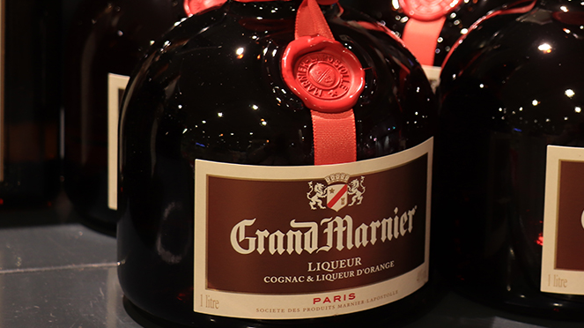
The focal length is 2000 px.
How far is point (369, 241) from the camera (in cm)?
93.8
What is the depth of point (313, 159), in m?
0.917
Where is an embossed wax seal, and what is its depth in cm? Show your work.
Location: (322, 74)
Edge pixels: (285, 48), (358, 96)
Apparent size = sqrt((358 - 285)**2 + (96 - 48)**2) = 87 px
Actual size ~ 4.1 cm
Depth = focal length * actual size / apparent size = 2000 * 4.1 / 87 = 94.3 cm
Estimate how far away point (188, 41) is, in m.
0.953
